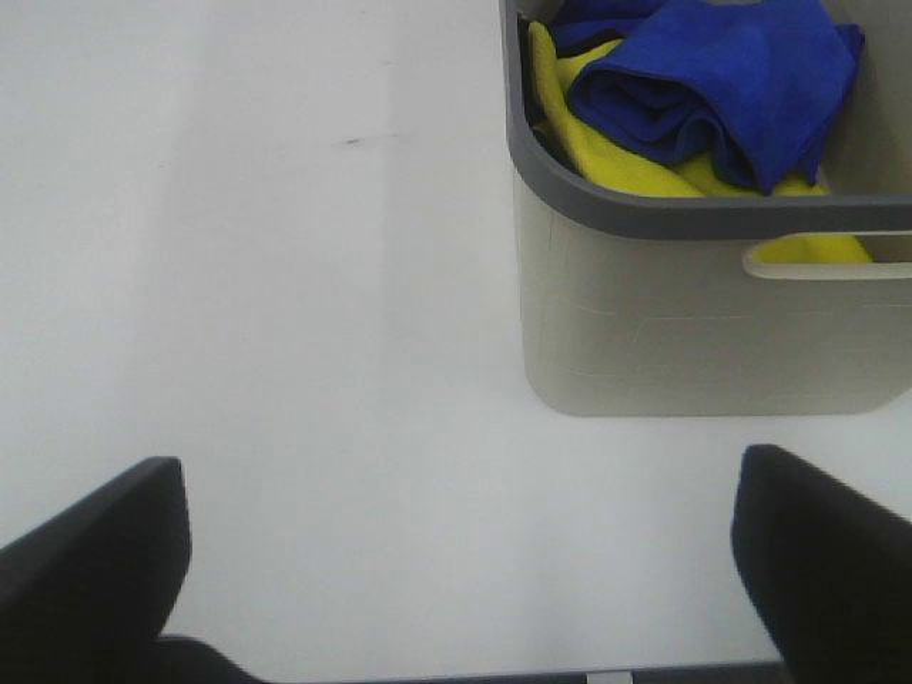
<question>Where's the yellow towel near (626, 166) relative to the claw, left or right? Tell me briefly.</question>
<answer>From what I can see, right.</answer>
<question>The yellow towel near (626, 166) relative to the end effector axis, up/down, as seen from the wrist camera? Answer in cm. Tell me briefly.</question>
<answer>Looks like 0.9 centimetres up.</answer>
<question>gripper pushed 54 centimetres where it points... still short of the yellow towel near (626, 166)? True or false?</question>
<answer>False.</answer>
